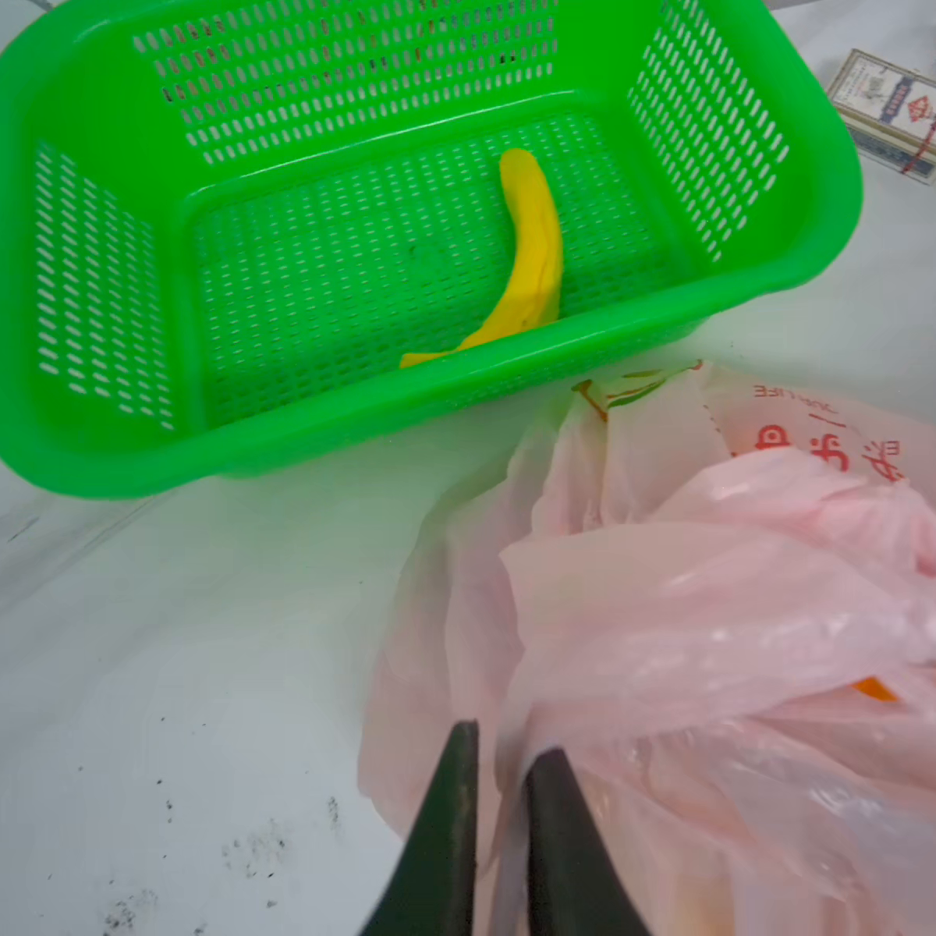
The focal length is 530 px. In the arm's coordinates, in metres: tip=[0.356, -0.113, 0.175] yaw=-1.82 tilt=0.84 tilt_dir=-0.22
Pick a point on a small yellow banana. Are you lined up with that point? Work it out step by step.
Small yellow banana: at (526, 306)
Where the gripper would land if it went straight down: (496, 758)
Offset right in the image ~ 0.013 m
Offset up in the image ~ 0.182 m
Image right, in the arm's axes = (cos(yaw), sin(yaw)) = (cos(-1.82), sin(-1.82)) = (-0.247, -0.969)
Image up, in the arm's axes = (-sin(yaw), cos(yaw)) = (0.969, -0.247)
Move = offset right * image right + offset up * image up = 0.013 * (-0.247, -0.969) + 0.182 * (0.969, -0.247) = (0.173, -0.058) m
Target = tip + move = (0.356, -0.113) + (0.173, -0.058) = (0.529, -0.171) m
Length of the move = sqrt(0.173**2 + (-0.058)**2) = 0.182 m
Lined up (within 0.02 m)? 0.182 >= 0.02, so no
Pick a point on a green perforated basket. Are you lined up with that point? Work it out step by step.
Green perforated basket: at (240, 216)
Where the gripper would land if it went straight down: (496, 758)
Offset right in the image ~ -0.171 m
Offset up in the image ~ 0.273 m
Image right, in the arm's axes = (cos(yaw), sin(yaw)) = (cos(-1.82), sin(-1.82)) = (-0.247, -0.969)
Image up, in the arm's axes = (-sin(yaw), cos(yaw)) = (0.969, -0.247)
Move = offset right * image right + offset up * image up = -0.171 * (-0.247, -0.969) + 0.273 * (0.969, -0.247) = (0.307, 0.098) m
Target = tip + move = (0.356, -0.113) + (0.307, 0.098) = (0.663, -0.015) m
Length of the move = sqrt(0.307**2 + 0.098**2) = 0.322 m
Lined up (within 0.02 m)? 0.322 >= 0.02, so no
